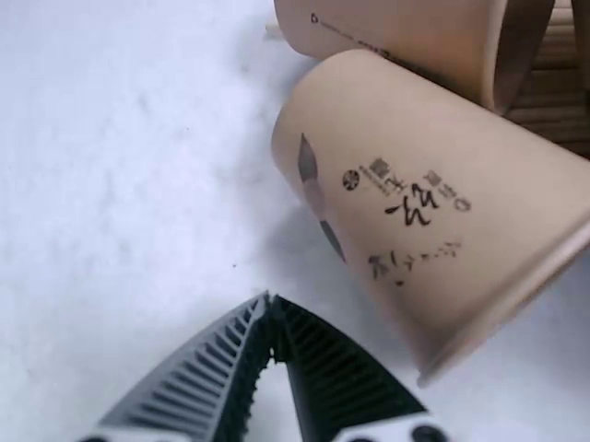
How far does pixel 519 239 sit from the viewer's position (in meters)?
0.078

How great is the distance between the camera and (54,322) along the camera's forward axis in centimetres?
15.8

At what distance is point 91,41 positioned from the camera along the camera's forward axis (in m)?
0.195

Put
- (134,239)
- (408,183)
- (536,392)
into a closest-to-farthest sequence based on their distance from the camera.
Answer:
(408,183)
(536,392)
(134,239)

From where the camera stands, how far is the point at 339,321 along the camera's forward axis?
0.465 ft

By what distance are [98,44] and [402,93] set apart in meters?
0.153

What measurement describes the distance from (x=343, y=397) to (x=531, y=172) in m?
0.060

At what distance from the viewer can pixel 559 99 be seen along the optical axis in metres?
0.143

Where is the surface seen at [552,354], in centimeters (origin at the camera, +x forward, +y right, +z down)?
(13.0, 8.2, 4.3)

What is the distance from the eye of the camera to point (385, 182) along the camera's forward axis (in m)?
0.097

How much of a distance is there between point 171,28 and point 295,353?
0.508 feet

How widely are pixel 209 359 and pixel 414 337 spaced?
0.157 ft

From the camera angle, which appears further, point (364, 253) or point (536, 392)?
point (536, 392)

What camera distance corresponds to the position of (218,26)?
0.184 meters

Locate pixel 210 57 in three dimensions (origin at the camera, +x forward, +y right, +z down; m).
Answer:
(0.180, -0.032, -0.068)

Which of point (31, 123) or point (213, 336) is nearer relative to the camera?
point (213, 336)

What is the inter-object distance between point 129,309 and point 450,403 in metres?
0.114

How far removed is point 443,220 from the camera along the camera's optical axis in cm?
8.7

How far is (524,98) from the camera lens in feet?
0.478

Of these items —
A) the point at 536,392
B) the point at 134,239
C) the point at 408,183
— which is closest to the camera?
the point at 408,183

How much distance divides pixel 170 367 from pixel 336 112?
0.249 feet

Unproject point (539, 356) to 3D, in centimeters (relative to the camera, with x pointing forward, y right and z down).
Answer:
(13.0, 7.9, 4.4)

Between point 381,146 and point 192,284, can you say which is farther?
point 192,284
